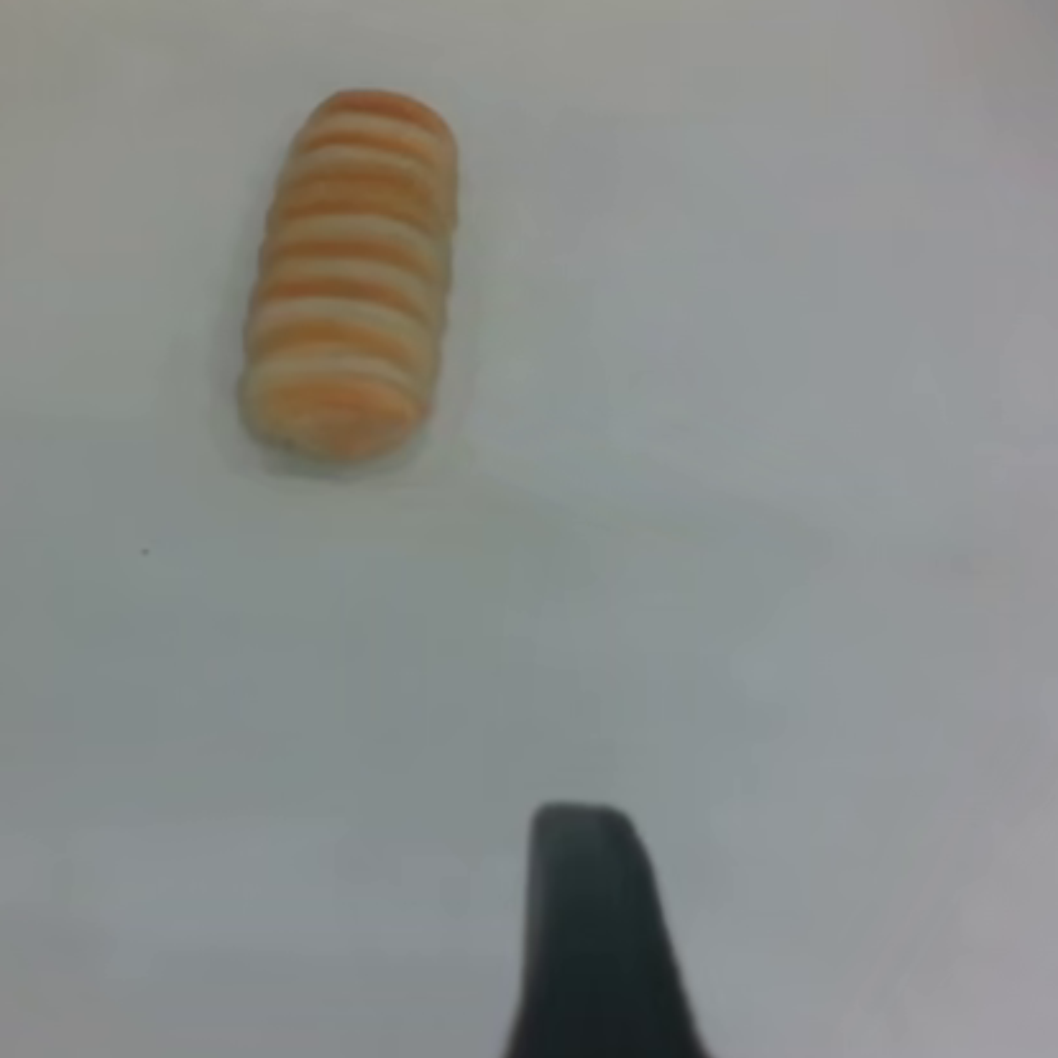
Is the bread at (346,325) small enough across to fit a 1 inch opening? True or false? False
